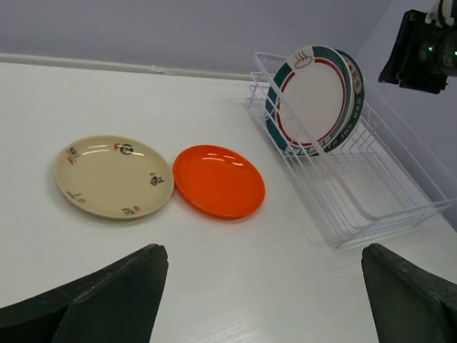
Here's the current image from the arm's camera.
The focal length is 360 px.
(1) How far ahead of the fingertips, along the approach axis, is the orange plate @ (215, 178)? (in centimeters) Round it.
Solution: Approximately 32 centimeters.
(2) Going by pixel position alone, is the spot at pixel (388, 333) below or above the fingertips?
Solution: In the image, the spot at pixel (388, 333) is below the fingertips.
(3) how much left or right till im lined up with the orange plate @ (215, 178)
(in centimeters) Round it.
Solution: I'd say 9 centimeters left.
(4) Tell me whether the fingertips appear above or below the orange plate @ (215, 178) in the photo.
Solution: The fingertips appear below the orange plate @ (215, 178) in the photo.
